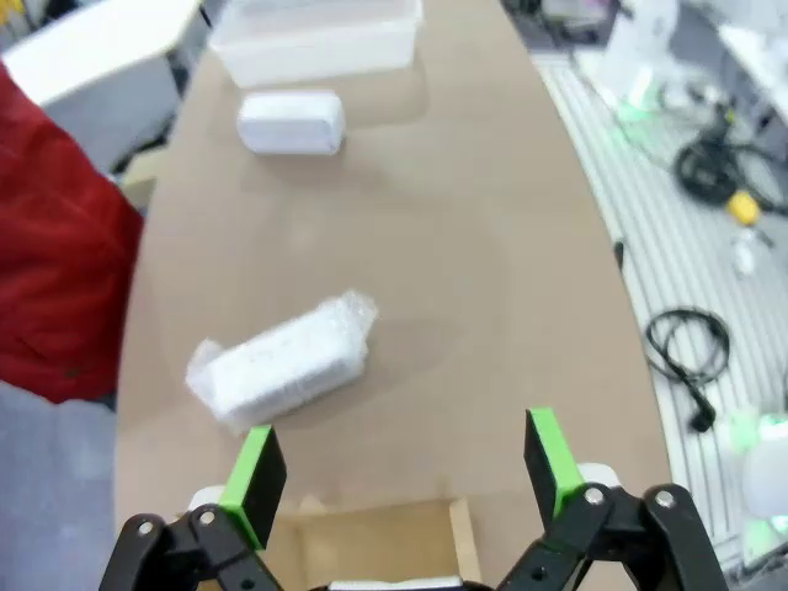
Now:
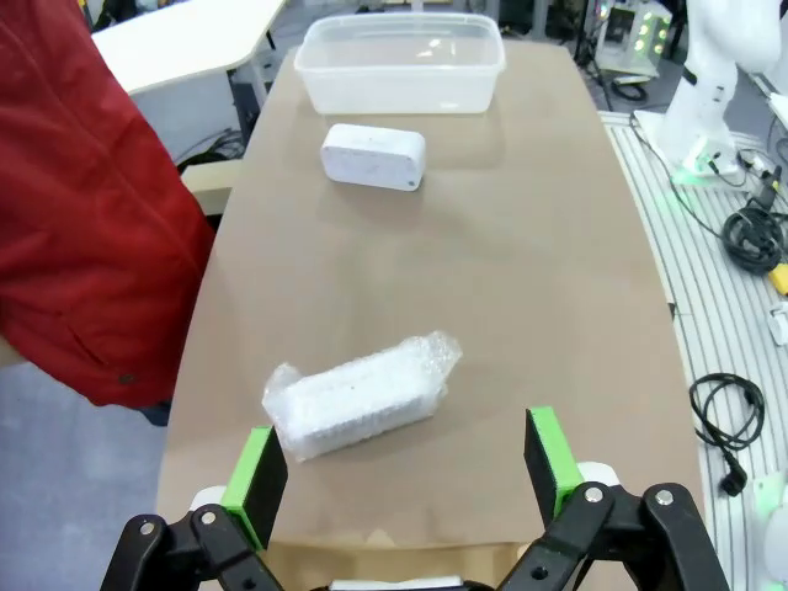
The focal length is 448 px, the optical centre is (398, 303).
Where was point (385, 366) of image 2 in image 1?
[303, 330]
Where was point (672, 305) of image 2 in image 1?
[620, 245]
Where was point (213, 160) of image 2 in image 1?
[163, 148]
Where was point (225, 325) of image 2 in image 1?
[161, 309]
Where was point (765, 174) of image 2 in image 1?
[717, 105]
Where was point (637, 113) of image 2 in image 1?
[576, 54]
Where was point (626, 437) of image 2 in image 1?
[570, 382]
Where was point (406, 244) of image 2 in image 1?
[330, 206]
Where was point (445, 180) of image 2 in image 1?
[367, 138]
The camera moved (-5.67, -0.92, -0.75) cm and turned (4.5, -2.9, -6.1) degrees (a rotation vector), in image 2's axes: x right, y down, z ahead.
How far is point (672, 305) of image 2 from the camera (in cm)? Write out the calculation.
Same point in image 1: (620, 245)
Lens distortion: too large to triangulate
Estimated depth ≈ 62.3 cm
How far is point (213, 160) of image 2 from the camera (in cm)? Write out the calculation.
Same point in image 1: (163, 148)
Lens distortion: too large to triangulate
Estimated depth ≈ 192.4 cm
